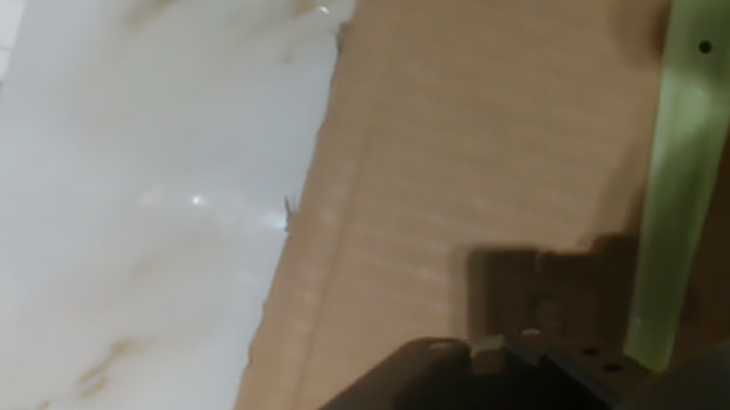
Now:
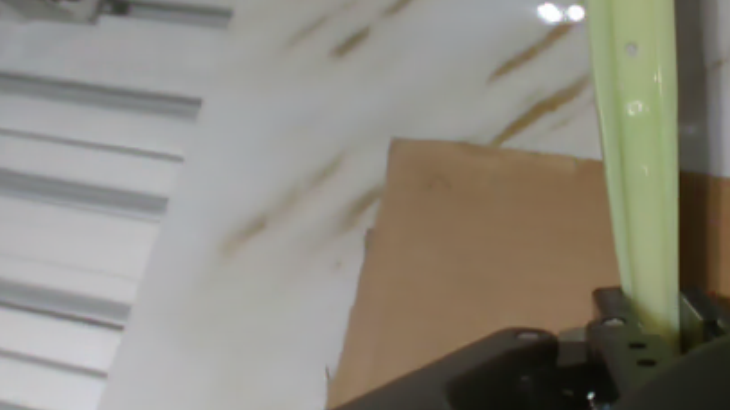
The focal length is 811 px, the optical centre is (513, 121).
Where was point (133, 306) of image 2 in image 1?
[2, 84]
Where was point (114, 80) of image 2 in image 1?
out of view
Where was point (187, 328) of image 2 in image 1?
[82, 121]
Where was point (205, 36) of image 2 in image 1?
out of view
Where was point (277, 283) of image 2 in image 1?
[205, 74]
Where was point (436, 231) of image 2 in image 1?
[423, 29]
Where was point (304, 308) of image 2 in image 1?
[243, 112]
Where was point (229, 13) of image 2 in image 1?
out of view
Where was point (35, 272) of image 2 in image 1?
out of view
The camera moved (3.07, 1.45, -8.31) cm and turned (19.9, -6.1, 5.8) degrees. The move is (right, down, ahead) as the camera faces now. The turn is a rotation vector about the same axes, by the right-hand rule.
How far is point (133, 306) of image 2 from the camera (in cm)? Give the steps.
In image 1: (2, 84)
Lens distortion: small
With the camera's turn undone = (2, 84) rotated by (-19.9, 6.1, -5.8) degrees = (105, 415)
Disparity in y = 415 - 306 = 109 px
Pixels from centre = 415 - 121 = 294 px
Depth = (focal length * move down - pixels from centre * move ahead) / disparity = (811 * 1.45 - 294 * (-8.31)) / 109 = (1175.95 - (-2443.14)) / 109 = 3619.09 / 109 = 33.2 cm
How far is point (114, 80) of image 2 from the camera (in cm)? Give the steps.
In image 1: out of view, so can't triangulate
Depth ≈ 36.7 cm
